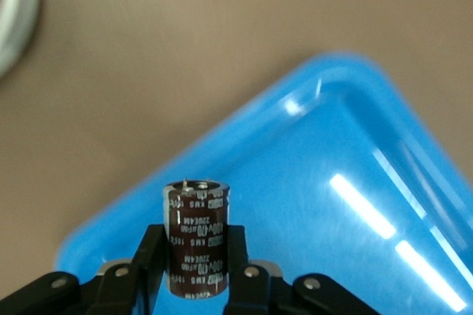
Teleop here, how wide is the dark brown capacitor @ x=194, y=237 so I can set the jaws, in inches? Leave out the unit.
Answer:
1.0
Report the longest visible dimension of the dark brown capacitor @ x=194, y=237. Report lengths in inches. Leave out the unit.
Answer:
1.9
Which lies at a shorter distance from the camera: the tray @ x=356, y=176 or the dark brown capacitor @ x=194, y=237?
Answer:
dark brown capacitor
